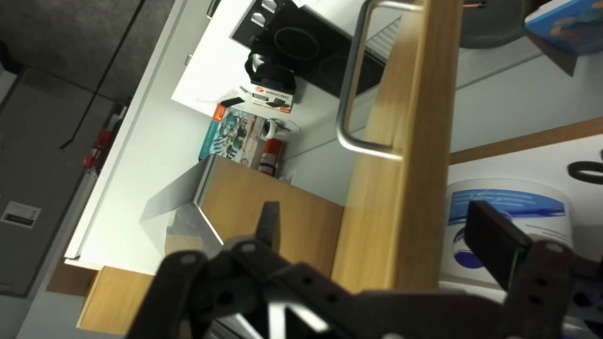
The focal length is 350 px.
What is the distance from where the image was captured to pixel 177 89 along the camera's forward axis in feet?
5.385

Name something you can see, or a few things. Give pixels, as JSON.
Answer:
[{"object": "blue label", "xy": [492, 199]}, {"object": "door", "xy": [367, 244]}]

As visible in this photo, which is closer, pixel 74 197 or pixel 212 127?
pixel 212 127

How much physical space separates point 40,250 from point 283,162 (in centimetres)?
349.7

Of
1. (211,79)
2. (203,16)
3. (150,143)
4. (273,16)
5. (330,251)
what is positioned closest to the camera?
(330,251)

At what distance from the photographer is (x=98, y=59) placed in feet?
11.865

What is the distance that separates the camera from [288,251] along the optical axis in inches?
20.92

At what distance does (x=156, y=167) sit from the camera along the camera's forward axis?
67.62 inches

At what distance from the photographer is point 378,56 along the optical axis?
109.4 cm

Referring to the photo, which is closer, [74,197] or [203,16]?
[203,16]

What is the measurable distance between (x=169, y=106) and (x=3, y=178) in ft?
10.468

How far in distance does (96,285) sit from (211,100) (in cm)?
144.7

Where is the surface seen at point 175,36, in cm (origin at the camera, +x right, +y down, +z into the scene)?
(-70.3, -74.4, 191.5)

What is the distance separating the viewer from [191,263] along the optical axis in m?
0.105

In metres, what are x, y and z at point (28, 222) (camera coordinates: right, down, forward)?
(-2.997, 0.573, 3.772)

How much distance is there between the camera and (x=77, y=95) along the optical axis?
13.987 ft

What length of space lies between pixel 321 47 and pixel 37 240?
415.5 centimetres

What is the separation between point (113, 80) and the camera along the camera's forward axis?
13.114 ft
